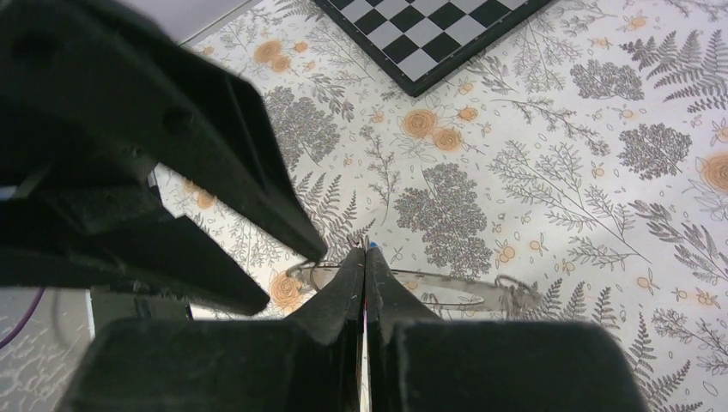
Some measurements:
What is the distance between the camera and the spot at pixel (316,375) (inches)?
About 1.7 inches.
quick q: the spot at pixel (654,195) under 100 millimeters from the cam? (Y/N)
N.
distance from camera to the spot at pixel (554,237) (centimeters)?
About 34.3 centimeters.
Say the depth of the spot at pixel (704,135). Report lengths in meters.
About 0.341 meters.
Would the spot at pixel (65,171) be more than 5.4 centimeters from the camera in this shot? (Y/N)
Y.
